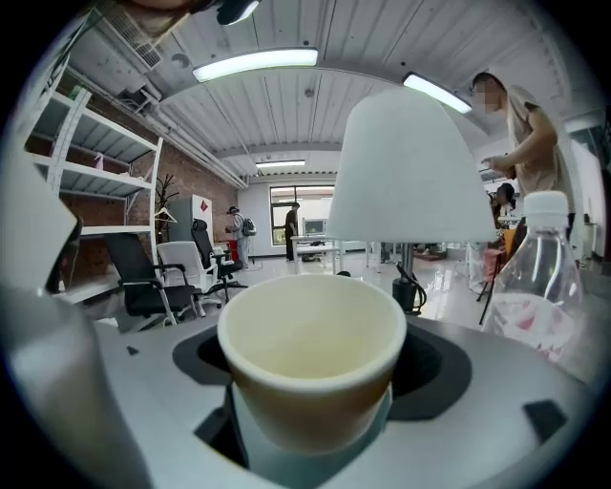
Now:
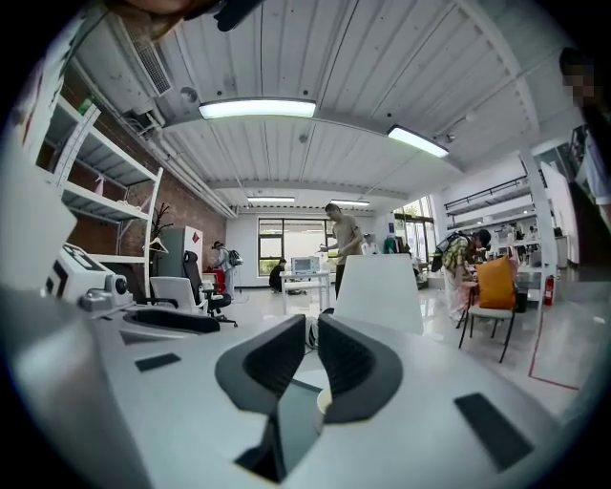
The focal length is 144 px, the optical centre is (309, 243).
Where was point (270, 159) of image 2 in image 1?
[276, 119]
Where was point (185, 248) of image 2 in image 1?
[193, 216]
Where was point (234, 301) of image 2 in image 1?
[248, 269]
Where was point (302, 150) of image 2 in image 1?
[309, 107]
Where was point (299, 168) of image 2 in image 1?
[308, 128]
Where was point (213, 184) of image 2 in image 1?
[219, 154]
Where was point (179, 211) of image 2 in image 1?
[186, 183]
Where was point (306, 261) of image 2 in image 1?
[318, 223]
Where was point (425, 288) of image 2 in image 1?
[443, 259]
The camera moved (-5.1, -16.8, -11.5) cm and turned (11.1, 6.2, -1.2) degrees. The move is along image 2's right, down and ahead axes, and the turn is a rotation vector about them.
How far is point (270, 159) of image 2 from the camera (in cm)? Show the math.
Match in image 1: (276, 119)
Lens distortion: too large to triangulate
Depth ≈ 252.8 cm
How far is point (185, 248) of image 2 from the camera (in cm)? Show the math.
Match in image 1: (193, 216)
Lens distortion: too large to triangulate
Depth ≈ 177.8 cm
